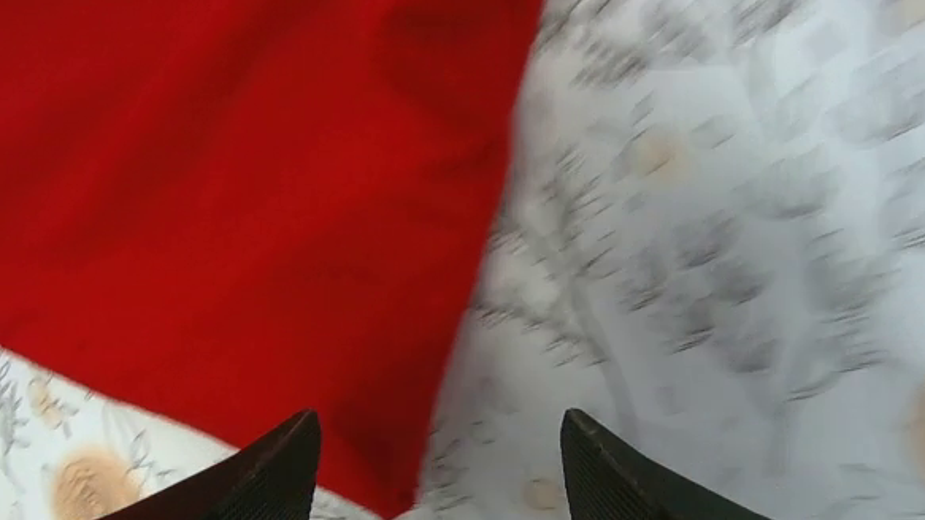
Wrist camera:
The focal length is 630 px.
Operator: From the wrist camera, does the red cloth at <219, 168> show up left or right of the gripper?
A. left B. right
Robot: A. left
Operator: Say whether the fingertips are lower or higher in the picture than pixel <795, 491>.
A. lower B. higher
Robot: B. higher
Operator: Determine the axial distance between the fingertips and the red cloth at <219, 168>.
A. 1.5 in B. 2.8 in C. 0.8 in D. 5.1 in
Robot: B. 2.8 in
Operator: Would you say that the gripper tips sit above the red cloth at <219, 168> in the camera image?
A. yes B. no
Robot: B. no
